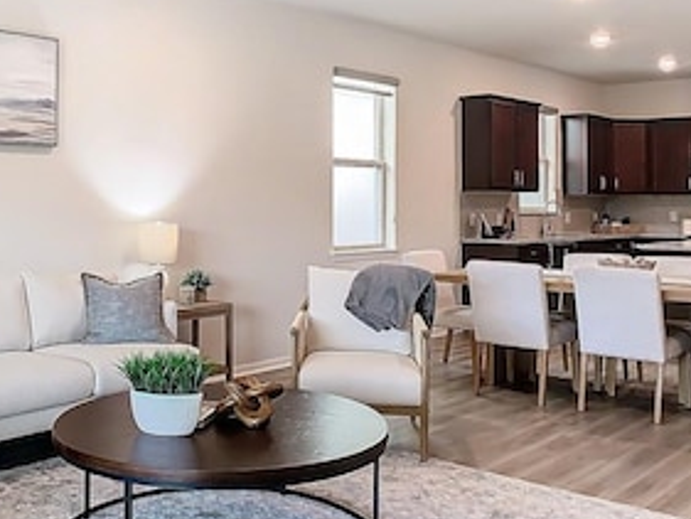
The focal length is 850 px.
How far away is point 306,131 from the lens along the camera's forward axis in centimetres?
654

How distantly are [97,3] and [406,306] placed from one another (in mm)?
2597

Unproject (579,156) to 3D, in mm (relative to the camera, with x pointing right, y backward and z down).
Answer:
(2610, -10117, -1188)

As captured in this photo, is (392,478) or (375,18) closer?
(392,478)

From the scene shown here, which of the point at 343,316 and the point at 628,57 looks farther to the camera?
the point at 628,57

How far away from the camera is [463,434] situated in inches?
189

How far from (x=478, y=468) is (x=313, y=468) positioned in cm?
177

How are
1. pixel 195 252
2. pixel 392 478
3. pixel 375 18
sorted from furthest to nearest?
pixel 375 18, pixel 195 252, pixel 392 478

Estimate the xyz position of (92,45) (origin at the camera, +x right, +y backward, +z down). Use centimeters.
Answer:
(-154, -498, -130)

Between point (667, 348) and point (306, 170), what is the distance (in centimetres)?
281

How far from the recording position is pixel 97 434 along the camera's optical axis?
280 centimetres

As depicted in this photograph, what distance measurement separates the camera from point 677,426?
16.9 ft

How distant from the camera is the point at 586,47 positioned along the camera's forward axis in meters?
8.40

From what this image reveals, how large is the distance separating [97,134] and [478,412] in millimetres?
2875

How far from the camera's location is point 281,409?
3.28 m

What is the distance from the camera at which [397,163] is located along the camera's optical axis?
750cm

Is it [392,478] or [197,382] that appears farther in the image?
[392,478]

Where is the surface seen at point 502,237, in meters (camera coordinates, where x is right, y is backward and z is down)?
(1.54, -8.84, -0.23)

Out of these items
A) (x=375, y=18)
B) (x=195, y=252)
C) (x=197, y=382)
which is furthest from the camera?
(x=375, y=18)

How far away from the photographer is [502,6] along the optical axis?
657 cm

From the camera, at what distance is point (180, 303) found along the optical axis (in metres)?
5.36

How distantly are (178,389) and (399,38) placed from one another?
529 cm

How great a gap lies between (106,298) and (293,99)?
100 inches
